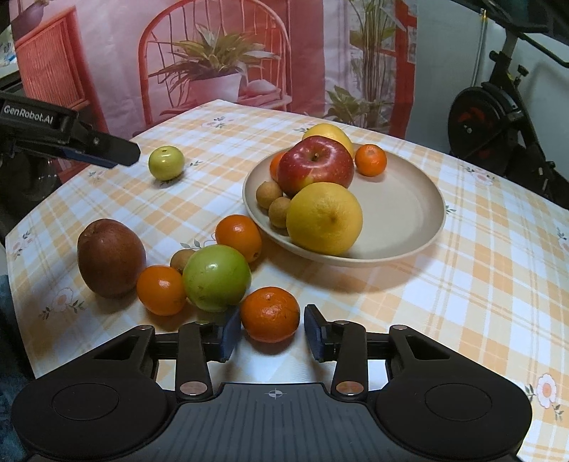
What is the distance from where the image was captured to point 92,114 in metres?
0.519

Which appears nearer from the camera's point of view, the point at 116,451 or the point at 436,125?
the point at 116,451

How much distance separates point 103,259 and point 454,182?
39.4cm

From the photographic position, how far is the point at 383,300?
0.180 m

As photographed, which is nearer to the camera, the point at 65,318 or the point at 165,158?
the point at 65,318

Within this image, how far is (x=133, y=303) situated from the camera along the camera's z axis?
0.194 m

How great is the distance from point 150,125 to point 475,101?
135.1 cm

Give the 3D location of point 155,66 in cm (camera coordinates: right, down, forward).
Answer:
(-29.7, -46.6, 51.0)

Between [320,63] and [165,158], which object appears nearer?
[165,158]

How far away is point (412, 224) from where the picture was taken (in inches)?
8.89

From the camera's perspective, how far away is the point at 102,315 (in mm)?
187

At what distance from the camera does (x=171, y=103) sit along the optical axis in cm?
60.1

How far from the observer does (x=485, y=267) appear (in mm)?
186

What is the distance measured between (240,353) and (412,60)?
41.04 inches

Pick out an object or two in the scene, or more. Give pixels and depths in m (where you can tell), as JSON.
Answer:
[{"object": "small mandarin", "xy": [371, 160], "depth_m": 0.268}, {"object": "large yellow citrus", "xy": [324, 219], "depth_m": 0.169}, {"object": "large green apple", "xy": [216, 278], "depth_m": 0.158}, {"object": "table", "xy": [480, 284], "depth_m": 0.175}, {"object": "brown fruit", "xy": [181, 259]}, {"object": "red apple", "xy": [315, 165], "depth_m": 0.209}]

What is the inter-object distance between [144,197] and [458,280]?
13.83 inches

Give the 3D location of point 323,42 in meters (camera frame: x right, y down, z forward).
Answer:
(0.149, -0.604, 0.592)

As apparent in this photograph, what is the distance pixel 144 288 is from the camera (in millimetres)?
165
